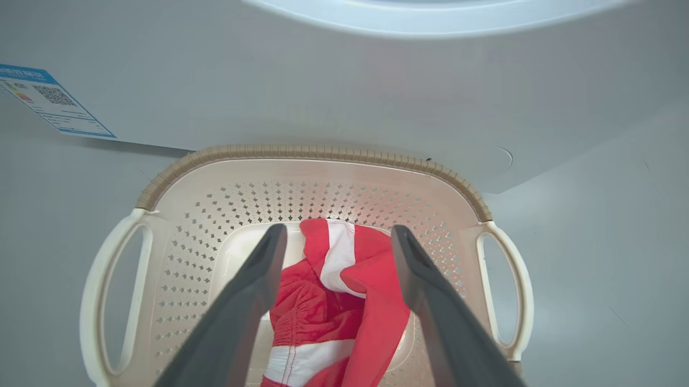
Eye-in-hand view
Query: Estimate how far from the lens pixel (329, 191) is. (Unit: cm) Leave out the unit.
Result: 26.5
Query: Estimate how far from the lens the blue-edged label located at (49, 102) is. (Unit: cm) Leave out the unit.
Result: 22.3
Query: Estimate how far from the lens pixel (354, 28) is. (Unit: cm) Leave out the unit.
Result: 15.6
Query: Estimate how far from the lens pixel (585, 54) is. (Unit: cm) Leave out the unit.
Result: 16.4
